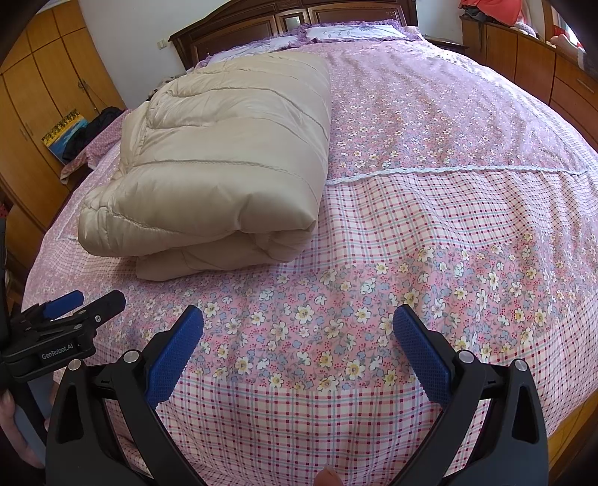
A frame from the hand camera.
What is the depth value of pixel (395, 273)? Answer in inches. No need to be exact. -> 5
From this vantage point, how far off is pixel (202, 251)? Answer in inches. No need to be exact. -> 6
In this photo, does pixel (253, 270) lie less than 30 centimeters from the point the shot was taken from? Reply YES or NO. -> YES
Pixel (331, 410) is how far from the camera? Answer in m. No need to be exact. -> 0.10
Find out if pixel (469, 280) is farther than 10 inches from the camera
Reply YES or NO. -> NO
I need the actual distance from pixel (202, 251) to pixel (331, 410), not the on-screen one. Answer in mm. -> 130
